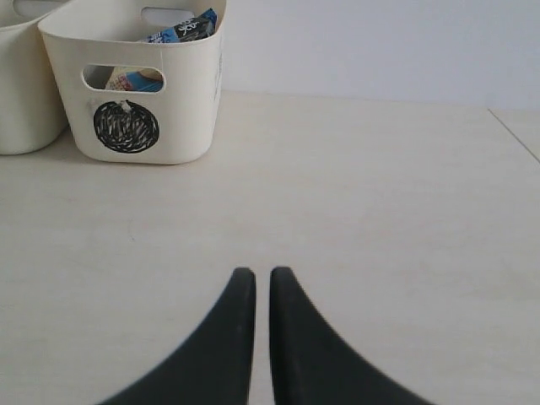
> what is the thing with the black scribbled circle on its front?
it's a white plastic bin with cutout handles.
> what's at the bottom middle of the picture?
two dark gripper fingers
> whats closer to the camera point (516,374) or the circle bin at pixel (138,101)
point (516,374)
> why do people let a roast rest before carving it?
resting helps the meat hold on to its juices when it's cut.
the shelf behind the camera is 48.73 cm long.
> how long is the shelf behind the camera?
the shelf is 48.73 cm long.
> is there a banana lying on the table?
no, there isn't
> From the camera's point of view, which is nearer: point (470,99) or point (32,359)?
point (32,359)
